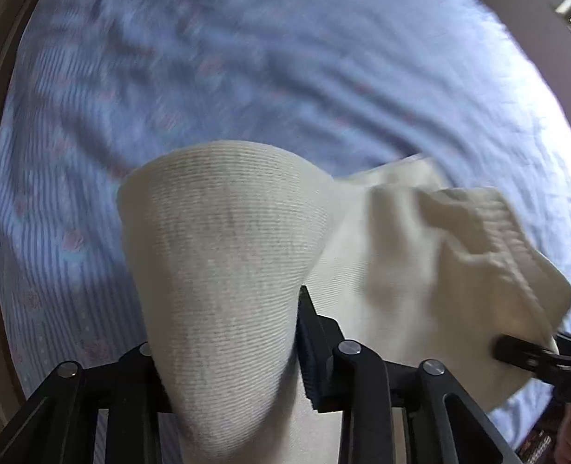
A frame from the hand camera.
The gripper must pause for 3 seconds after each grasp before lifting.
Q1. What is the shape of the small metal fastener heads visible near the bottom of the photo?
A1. Round

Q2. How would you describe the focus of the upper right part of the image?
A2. The upper right part of the image appears soft and blurred.

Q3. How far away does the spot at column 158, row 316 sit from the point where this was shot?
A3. 2.5 inches.

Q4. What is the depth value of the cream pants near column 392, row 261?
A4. 6.4 inches.

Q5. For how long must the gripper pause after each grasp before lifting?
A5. The gripper must pause for 3 seconds.

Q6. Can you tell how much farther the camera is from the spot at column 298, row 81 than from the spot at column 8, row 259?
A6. 4.2 inches.

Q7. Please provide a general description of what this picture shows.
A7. A crumpled cream-coloured cloth item lies above a blue patterned fabric, with black gripper parts visible along the lower edge.

